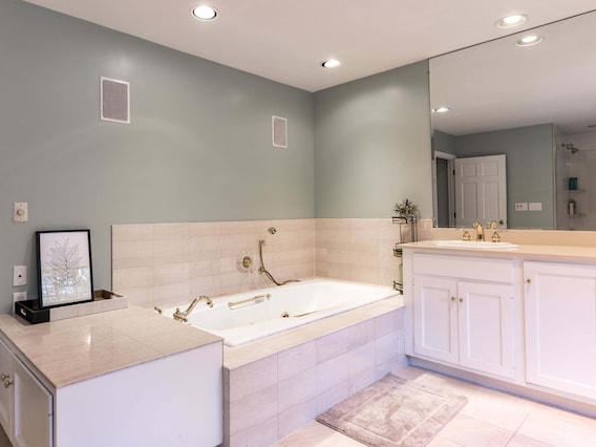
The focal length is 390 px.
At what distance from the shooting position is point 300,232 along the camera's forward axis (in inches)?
158

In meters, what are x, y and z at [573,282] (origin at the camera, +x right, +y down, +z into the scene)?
(1.60, 0.34, 2.22)

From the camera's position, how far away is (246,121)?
139 inches

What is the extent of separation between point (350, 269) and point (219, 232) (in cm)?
136

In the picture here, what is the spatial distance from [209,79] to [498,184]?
249 cm

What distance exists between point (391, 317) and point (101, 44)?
9.15 feet

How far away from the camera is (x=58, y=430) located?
4.59 ft

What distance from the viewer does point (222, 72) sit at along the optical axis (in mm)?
3355

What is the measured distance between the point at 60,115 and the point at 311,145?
7.69 ft

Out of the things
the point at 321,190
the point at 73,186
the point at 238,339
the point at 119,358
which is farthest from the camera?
the point at 321,190

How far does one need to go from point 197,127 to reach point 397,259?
2.06m

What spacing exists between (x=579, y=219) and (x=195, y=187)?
9.25 ft

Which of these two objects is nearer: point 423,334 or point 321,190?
point 423,334

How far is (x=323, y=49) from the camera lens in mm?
3055

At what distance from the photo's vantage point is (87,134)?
8.50 feet

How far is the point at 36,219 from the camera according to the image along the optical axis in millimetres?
2403

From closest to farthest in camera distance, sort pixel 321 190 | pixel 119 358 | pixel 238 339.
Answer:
1. pixel 119 358
2. pixel 238 339
3. pixel 321 190

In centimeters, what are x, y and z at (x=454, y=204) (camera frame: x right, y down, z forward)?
(131, -16, 320)

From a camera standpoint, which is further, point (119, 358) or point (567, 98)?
point (567, 98)

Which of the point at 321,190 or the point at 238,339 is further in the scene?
the point at 321,190

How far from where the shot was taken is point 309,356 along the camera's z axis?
7.22ft

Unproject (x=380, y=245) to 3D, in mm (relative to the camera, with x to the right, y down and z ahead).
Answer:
(773, 202, 3609)

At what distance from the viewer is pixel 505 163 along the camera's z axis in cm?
292
